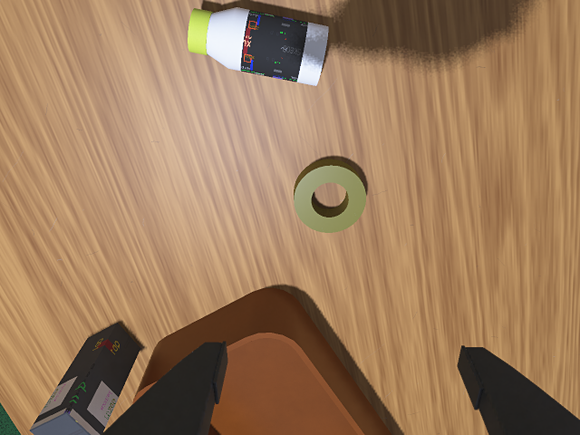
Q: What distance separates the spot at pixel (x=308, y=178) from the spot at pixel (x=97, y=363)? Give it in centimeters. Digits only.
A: 25
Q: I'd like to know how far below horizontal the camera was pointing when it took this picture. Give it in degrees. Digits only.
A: 66
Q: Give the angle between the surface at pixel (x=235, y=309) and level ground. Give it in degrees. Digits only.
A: 90
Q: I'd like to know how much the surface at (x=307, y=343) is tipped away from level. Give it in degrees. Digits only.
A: 90
